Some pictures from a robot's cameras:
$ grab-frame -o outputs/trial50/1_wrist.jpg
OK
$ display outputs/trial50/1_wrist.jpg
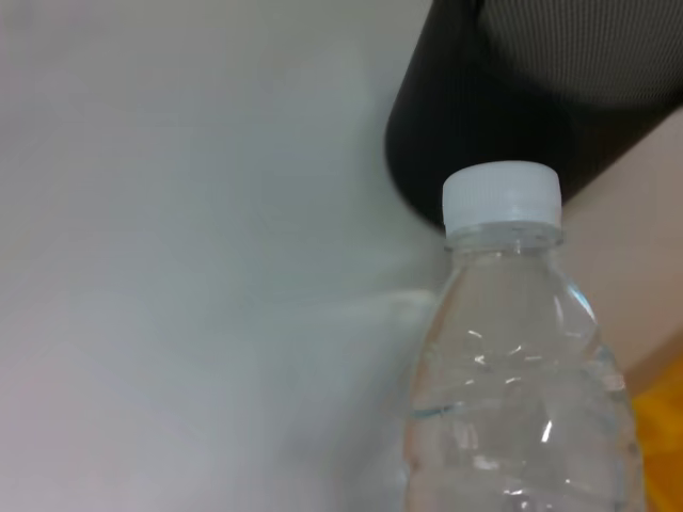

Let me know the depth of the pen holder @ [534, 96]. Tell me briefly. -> Roughly 16.4 cm.
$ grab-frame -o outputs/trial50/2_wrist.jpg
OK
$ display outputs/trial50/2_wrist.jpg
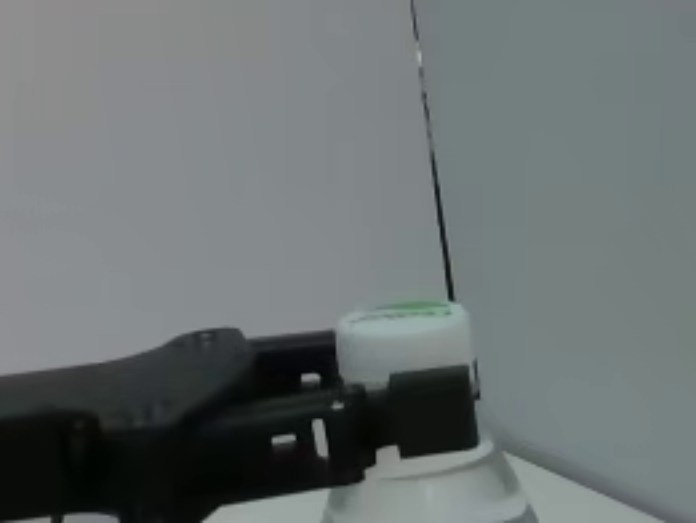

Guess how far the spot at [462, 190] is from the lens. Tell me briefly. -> Depth: 82.3 cm.
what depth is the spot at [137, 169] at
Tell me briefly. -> Depth: 78.2 cm.
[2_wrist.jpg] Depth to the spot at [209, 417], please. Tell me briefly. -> 36.9 cm or so.
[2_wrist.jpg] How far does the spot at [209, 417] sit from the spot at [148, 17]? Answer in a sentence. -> It comes to 43.6 cm.
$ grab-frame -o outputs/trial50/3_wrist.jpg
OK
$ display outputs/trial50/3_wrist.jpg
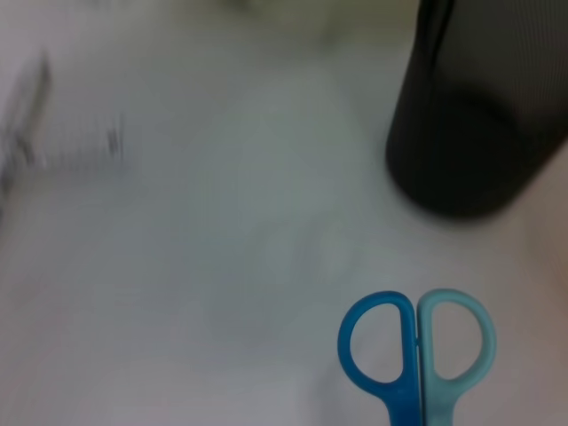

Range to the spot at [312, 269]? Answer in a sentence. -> The depth is 28.5 cm.
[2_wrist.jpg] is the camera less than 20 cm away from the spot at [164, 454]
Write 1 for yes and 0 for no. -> 0
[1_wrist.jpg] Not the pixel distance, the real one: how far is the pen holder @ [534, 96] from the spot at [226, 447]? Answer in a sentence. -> They're about 15.3 cm apart.
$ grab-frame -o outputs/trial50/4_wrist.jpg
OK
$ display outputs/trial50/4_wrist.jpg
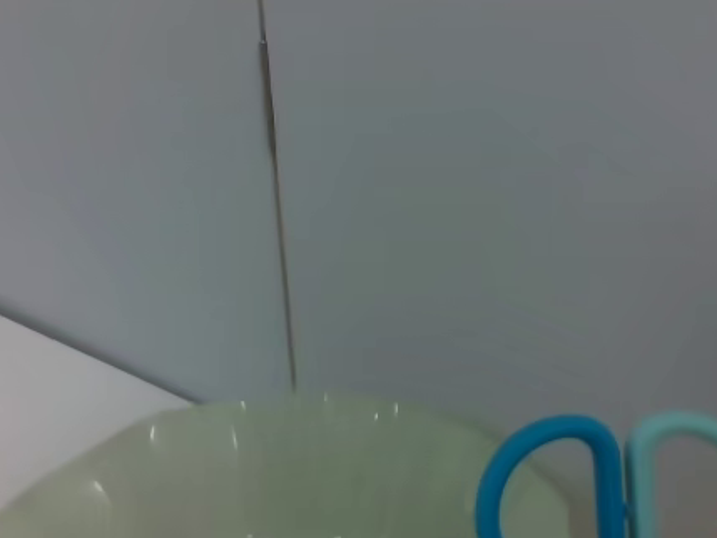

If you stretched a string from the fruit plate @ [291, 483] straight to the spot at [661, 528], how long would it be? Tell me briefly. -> Just about 15.0 cm.
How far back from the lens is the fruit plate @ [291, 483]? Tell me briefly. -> Close to 42.5 cm.
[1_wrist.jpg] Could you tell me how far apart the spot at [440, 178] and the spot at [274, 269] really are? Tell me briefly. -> Straight line: 7.2 cm.
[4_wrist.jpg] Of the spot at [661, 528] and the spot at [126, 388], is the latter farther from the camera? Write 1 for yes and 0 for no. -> 1
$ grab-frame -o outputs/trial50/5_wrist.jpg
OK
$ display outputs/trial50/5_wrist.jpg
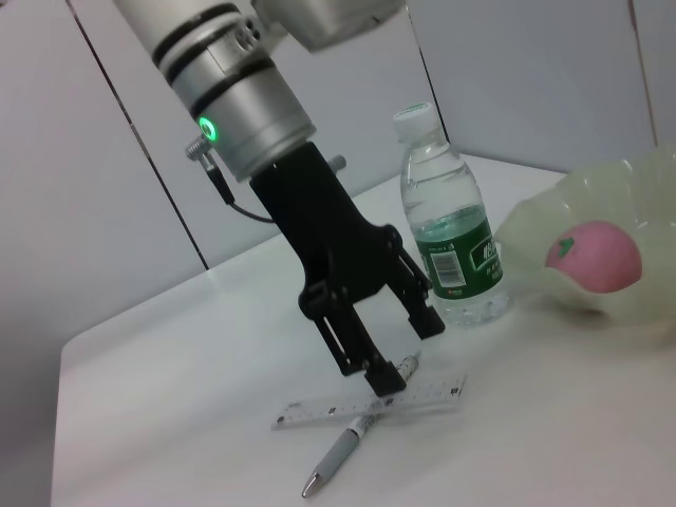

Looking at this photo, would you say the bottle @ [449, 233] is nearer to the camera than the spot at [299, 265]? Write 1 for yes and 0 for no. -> 1
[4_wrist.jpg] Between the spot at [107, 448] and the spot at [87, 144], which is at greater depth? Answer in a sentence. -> The spot at [87, 144] is more distant.
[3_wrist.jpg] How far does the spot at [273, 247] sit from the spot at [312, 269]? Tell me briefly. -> roughly 2.4 cm
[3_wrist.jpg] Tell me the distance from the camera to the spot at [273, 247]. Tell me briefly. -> Maybe 29.0 cm.
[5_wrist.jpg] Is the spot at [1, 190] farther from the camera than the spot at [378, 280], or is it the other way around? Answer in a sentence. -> That's the spot at [1, 190].
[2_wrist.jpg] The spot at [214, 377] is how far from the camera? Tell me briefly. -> Looks like 38.2 cm.
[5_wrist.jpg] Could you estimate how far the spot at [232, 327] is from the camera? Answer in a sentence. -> It's 68.3 cm away.
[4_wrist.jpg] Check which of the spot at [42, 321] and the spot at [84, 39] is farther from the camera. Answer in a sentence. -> The spot at [42, 321] is deeper.
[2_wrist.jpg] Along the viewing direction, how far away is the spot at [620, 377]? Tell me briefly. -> Estimated at 71.8 cm.
